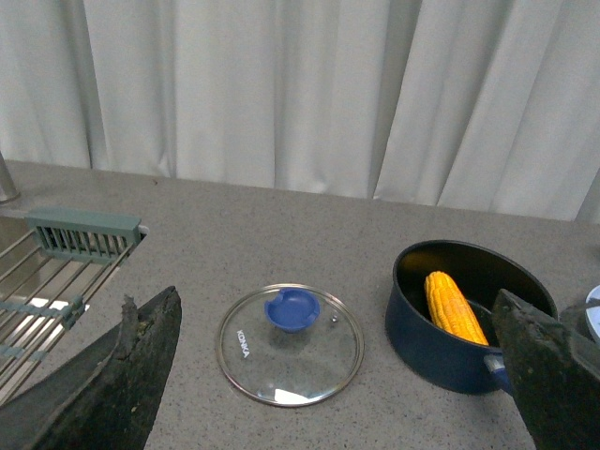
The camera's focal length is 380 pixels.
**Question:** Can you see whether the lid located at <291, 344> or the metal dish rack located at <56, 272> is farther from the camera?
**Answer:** the metal dish rack

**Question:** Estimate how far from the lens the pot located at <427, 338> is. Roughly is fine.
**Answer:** 38 centimeters

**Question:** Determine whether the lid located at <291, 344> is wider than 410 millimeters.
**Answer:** no

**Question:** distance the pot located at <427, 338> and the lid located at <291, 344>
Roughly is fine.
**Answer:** 15 centimeters

